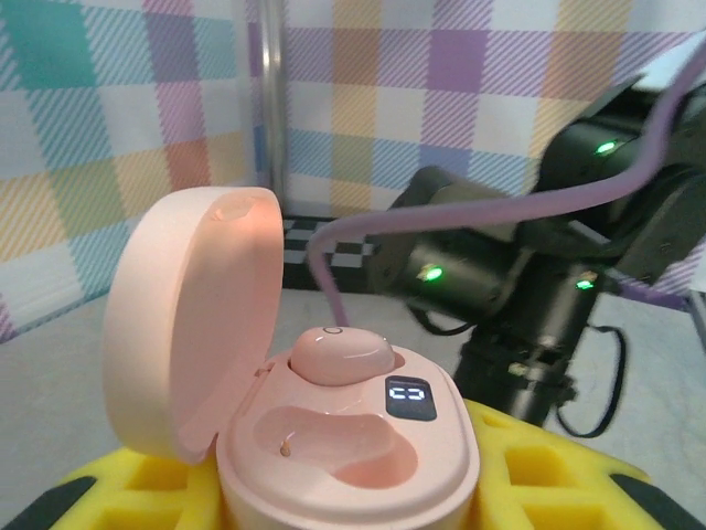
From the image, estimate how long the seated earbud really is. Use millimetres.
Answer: 21mm.
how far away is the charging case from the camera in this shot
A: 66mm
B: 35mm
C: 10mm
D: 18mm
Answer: A
